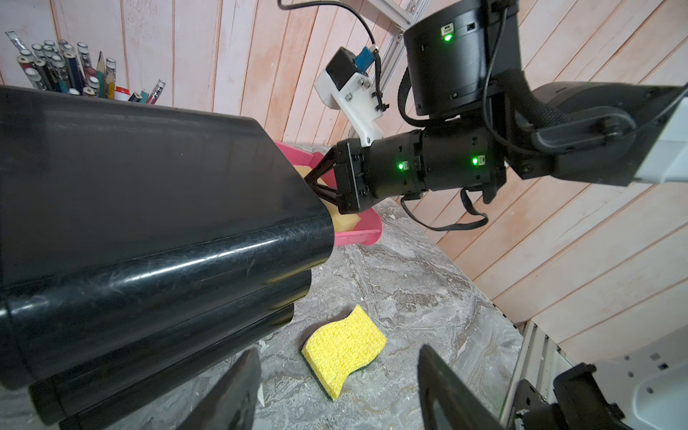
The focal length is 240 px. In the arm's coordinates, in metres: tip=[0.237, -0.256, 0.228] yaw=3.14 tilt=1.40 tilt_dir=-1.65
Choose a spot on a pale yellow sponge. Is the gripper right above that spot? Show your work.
Pale yellow sponge: pixel (344, 221)
Spot straight below the gripper: (307, 391)
Offset right in the picture ≈ 0.042 m
Offset up in the picture ≈ 0.188 m
Picture right, in the arm's axes = (cos(yaw), sin(yaw)) = (cos(3.14), sin(3.14)) = (-1.000, 0.002)
Picture up, in the arm's axes = (-sin(yaw), cos(yaw)) = (-0.002, -1.000)
Move = offset right × picture right + offset up × picture up = 0.042 × (-1.000, 0.002) + 0.188 × (-0.002, -1.000) = (-0.042, -0.188) m
New position = tip + move = (0.237, -0.256) + (-0.042, -0.188) = (0.195, -0.444) m
Length of the move = √((-0.042)² + (-0.188)²) = 0.193 m
Lined up (within 0.02 m)? 0.193 ≥ 0.02, so no
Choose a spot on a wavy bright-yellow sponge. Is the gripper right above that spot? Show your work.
Wavy bright-yellow sponge: pixel (344, 350)
Spot straight below the gripper: (307, 391)
Offset right in the picture ≈ 0.094 m
Offset up in the picture ≈ 0.104 m
Picture right, in the arm's axes = (cos(yaw), sin(yaw)) = (cos(3.14), sin(3.14)) = (-1.000, 0.002)
Picture up, in the arm's axes = (-sin(yaw), cos(yaw)) = (-0.002, -1.000)
Move = offset right × picture right + offset up × picture up = 0.094 × (-1.000, 0.002) + 0.104 × (-0.002, -1.000) = (-0.094, -0.104) m
New position = tip + move = (0.237, -0.256) + (-0.094, -0.104) = (0.143, -0.360) m
Length of the move = √((-0.094)² + (-0.104)²) = 0.140 m
Lined up (within 0.02 m)? 0.140 ≥ 0.02, so no
